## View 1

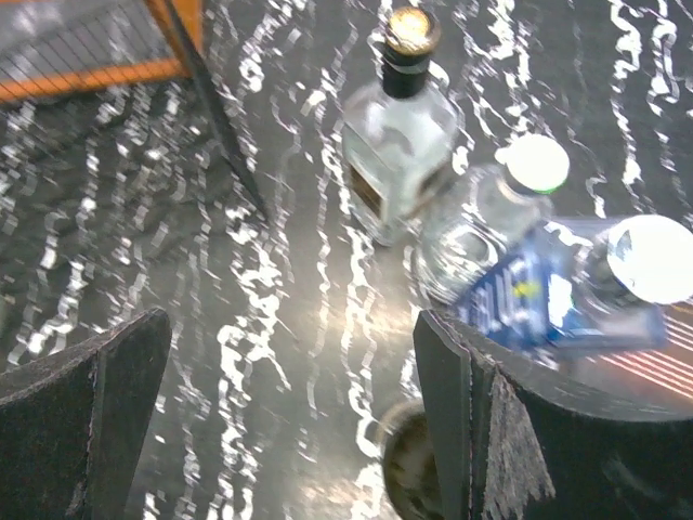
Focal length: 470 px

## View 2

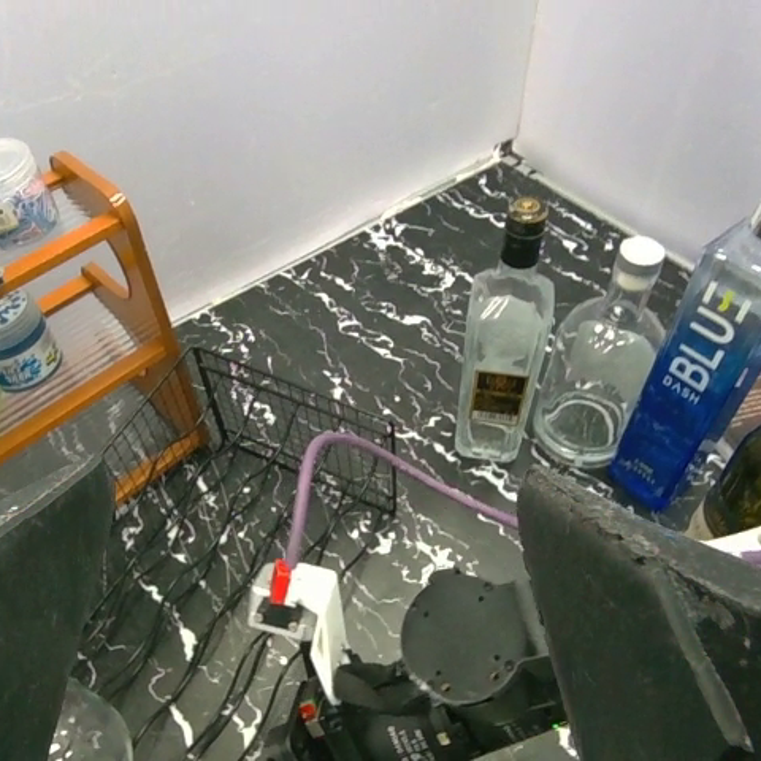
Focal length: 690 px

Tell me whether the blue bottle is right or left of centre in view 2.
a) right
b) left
a)

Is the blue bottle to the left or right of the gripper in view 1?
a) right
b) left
a)

